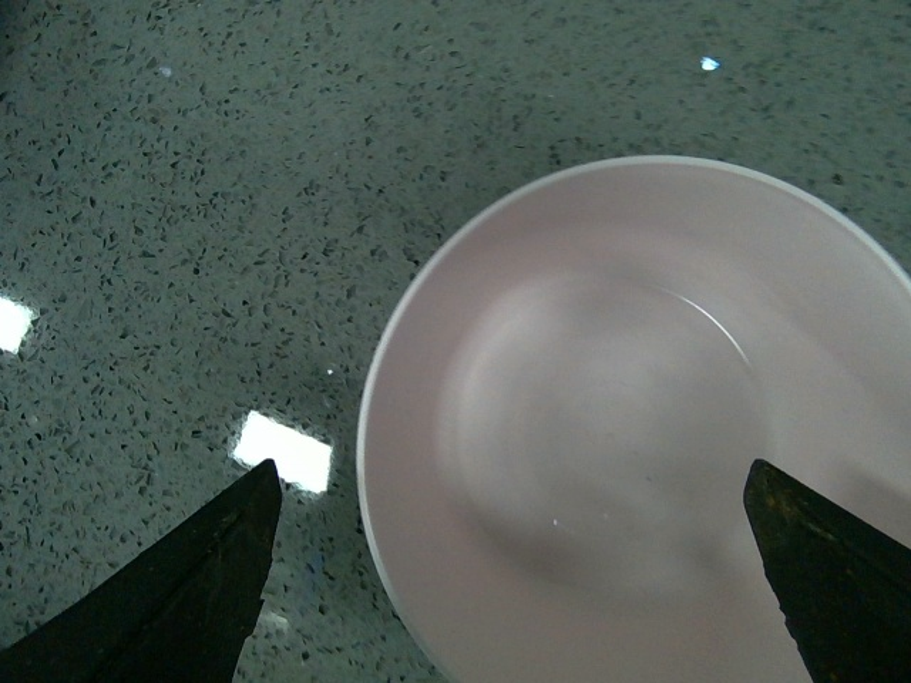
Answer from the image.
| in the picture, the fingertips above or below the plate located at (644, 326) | Below |
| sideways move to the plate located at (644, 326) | Right 4 centimetres |
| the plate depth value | 15 centimetres |
